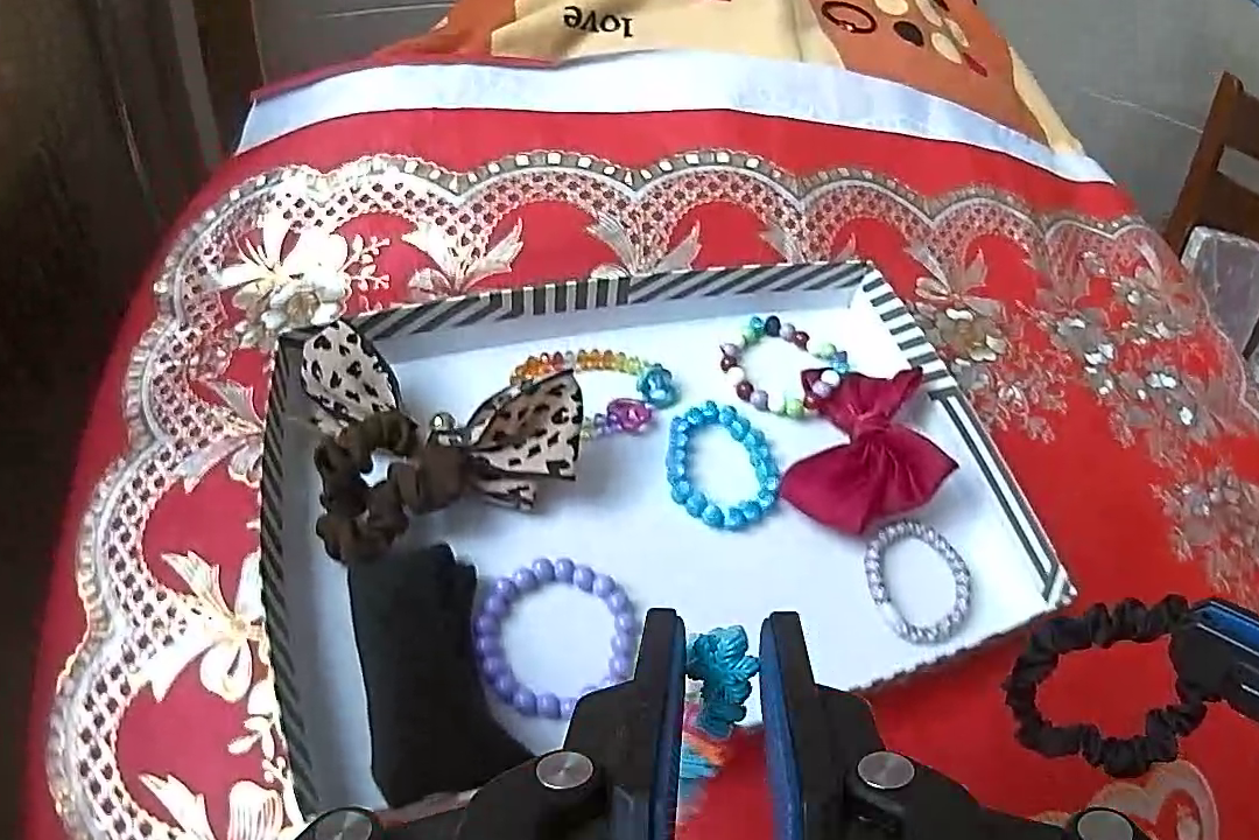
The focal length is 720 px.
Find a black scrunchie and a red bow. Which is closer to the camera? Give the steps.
Black scrunchie: at (1105, 625), depth ~ 17.1 cm
Red bow: at (891, 467), depth ~ 33.4 cm
Comparison: 17.1 < 33.4
Closer to the camera: black scrunchie
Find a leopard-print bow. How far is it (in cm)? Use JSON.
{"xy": [522, 435], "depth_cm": 30.3}
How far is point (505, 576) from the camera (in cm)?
28.7
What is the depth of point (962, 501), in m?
0.357
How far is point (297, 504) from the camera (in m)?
0.276
